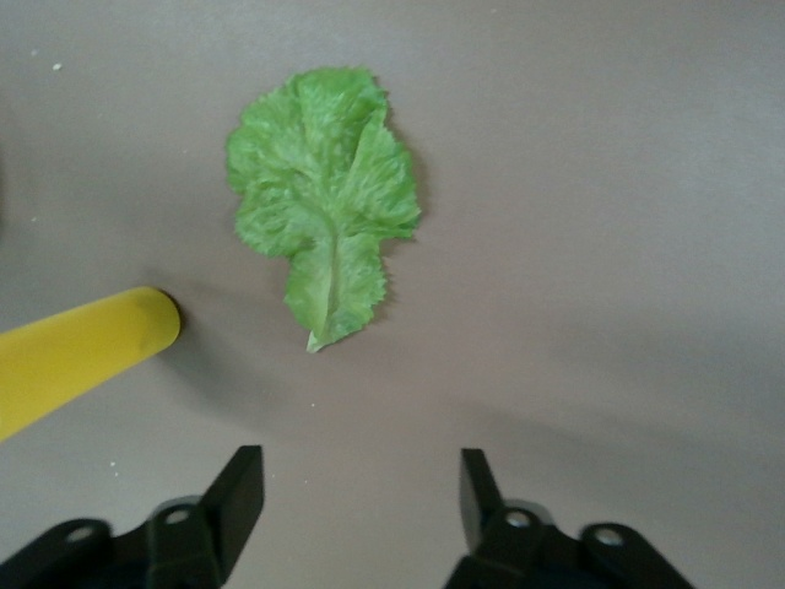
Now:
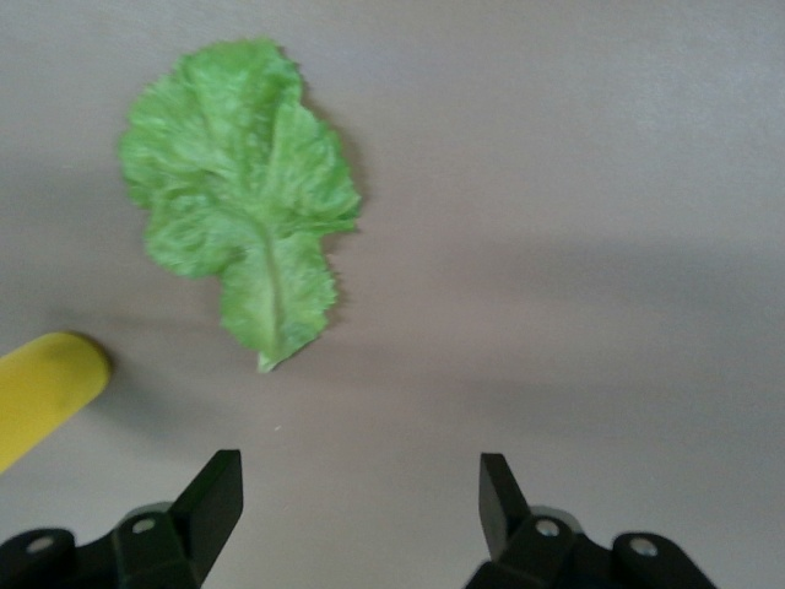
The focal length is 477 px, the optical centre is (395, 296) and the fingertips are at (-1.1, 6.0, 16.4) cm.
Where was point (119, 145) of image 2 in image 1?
[230, 139]
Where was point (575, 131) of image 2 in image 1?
[621, 181]
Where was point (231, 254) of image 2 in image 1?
[303, 242]
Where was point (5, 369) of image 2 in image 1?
[102, 309]
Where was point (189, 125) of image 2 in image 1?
[289, 131]
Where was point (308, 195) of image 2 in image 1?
[376, 202]
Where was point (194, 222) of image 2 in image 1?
[277, 211]
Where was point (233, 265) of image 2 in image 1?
[303, 252]
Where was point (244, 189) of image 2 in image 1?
[324, 190]
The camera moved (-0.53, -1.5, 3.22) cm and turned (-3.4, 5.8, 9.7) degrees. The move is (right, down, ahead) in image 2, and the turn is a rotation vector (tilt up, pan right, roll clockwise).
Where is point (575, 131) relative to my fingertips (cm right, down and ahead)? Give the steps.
Match in image 1: (621, 181)
Lens distortion: small
With the camera's turn undone = (621, 181) rotated by (3.4, -5.8, -9.7) degrees = (544, 124)
Shift in x = 544 − 575 = -31 px
Pixels from centre = 544 − 395 = 149 px
Depth = (focal length × move right − pixels from centre × move ahead) / shift = (477 × (-0.53) − 149 × 3.22) / (-31) = (-252.81 − 479.78) / (-31) = -732.59 / (-31) = 23.6 cm
Right of the camera = (x − centre x) × depth / focal length = (575 − 395) × 23.6 / 477 = 8.9 cm
Down from the camera = (y − centre y) × depth / focal length = (131 − 296) × 23.6 / 477 = -8.2 cm
From the fingertips = (right, down, depth) − fingertips = (8.9, -8.2, 23.6) − (-1.1, 6.0, 16.4) = (10.0, -14.2, 7.2) cm
If I closed now, would that point be between the fingertips? no
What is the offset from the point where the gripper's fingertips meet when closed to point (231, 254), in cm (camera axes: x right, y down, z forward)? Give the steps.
Match in image 1: (303, 242)
Lens distortion: small
With the camera's turn undone = (303, 242) rotated by (3.4, -5.8, -9.7) degrees = (240, 232)
Shift in y = 232 − 254 = -22 px
Pixels from centre = 232 − 296 = -64 px
Depth = (focal length × move down − pixels from centre × move ahead) / shift = (477 × (-1.5) − (-64) × 3.22) / (-22) = (-715.5 − (-206.08)) / (-22) = -509.42 / (-22) = 23.2 cm
Right of the camera = (x − centre x) × depth / focal length = (231 − 395) × 23.2 / 477 = -8.0 cm
Down from the camera = (y − centre y) × depth / focal length = (254 − 296) × 23.2 / 477 = -2.0 cm
From the fingertips = (right, down, depth) − fingertips = (-8.0, -2.0, 23.2) − (-1.1, 6.0, 16.4) = (-6.9, -8.0, 6.8) cm
If I closed now, would that point be between the fingertips? no
